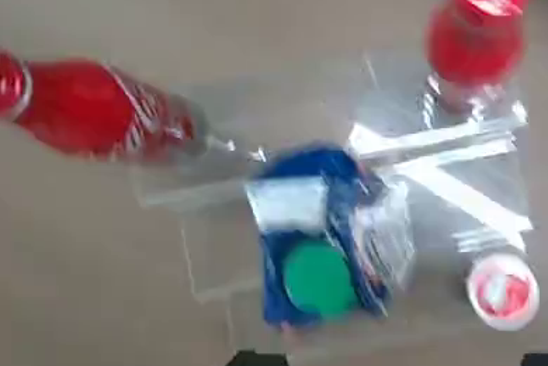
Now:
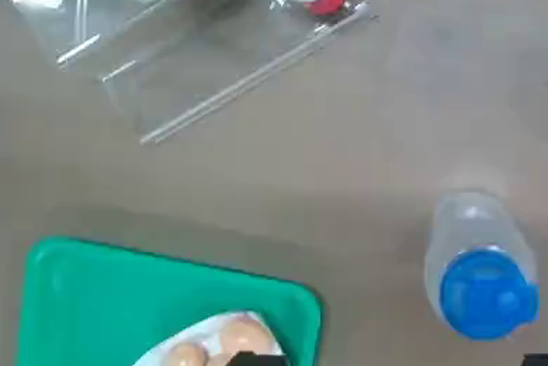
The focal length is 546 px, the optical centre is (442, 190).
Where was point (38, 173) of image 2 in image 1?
[106, 356]
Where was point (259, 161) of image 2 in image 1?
out of view
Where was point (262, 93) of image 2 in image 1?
[386, 350]
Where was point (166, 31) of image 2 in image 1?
hidden
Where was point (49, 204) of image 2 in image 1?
out of view
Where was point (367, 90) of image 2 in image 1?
out of view
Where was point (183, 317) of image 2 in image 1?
out of view
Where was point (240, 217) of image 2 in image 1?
out of view
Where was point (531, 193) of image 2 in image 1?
out of view
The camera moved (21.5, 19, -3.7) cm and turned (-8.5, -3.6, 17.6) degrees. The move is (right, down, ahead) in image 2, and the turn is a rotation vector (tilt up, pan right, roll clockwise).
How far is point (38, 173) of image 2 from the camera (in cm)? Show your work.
Match in image 1: (106, 356)
Lens distortion: too large to triangulate
Depth by eye ≈ 61.3 cm
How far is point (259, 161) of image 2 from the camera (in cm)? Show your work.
Match in image 1: out of view, so can't triangulate
Depth by eye ≈ 60.8 cm
